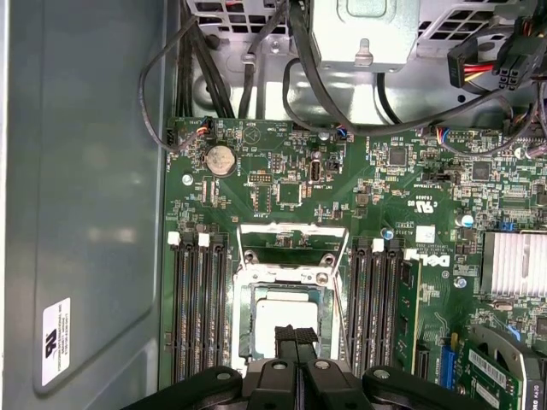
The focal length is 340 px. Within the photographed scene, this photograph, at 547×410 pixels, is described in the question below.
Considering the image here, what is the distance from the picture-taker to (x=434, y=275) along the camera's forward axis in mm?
236

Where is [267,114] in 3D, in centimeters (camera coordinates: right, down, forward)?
(-0.5, -7.0, 25.1)

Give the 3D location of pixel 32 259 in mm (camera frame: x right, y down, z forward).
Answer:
(-86, 18, 118)

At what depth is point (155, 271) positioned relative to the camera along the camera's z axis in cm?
23.5

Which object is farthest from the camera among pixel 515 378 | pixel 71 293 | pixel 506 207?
pixel 506 207

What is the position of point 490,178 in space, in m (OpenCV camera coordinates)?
(0.151, -0.022, 0.233)

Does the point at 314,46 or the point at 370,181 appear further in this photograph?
the point at 370,181

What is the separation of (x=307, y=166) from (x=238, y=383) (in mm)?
163

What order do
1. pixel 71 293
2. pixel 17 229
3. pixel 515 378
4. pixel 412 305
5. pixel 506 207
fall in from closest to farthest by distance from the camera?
pixel 17 229, pixel 71 293, pixel 515 378, pixel 412 305, pixel 506 207

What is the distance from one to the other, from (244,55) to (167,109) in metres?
0.068

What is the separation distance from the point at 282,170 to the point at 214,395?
16.6 cm

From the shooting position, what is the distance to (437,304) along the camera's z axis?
23.7cm

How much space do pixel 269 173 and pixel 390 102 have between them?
0.103 meters

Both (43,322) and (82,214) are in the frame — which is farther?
(82,214)

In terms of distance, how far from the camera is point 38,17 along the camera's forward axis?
11.6 cm

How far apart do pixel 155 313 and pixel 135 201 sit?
8.8cm

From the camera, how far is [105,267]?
6.68 inches

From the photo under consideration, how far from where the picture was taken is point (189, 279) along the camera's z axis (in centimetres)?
23.8

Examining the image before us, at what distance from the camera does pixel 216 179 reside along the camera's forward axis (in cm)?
23.9

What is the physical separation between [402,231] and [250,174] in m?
0.114

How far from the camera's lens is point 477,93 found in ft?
0.718

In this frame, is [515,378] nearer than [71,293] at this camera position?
No

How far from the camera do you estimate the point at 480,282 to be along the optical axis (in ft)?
0.771
